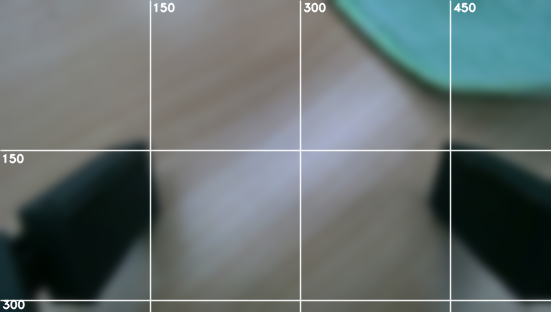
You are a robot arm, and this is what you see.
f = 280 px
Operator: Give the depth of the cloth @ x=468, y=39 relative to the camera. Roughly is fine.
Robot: That's 122 mm.
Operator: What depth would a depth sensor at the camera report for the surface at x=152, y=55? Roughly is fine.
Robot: Looks like 121 mm.
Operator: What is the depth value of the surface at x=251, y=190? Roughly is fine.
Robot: Approximately 99 mm.
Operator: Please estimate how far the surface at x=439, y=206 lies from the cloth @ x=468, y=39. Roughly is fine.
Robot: Around 81 mm.
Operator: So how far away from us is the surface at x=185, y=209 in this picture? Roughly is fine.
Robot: I'd estimate 97 mm.
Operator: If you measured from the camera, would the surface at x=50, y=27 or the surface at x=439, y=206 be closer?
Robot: the surface at x=439, y=206
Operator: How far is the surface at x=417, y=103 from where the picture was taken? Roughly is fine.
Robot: Somewhere near 114 mm.
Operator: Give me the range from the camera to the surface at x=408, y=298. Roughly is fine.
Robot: Depth: 87 mm.
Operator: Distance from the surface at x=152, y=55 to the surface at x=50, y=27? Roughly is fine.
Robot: Around 51 mm, point to point.
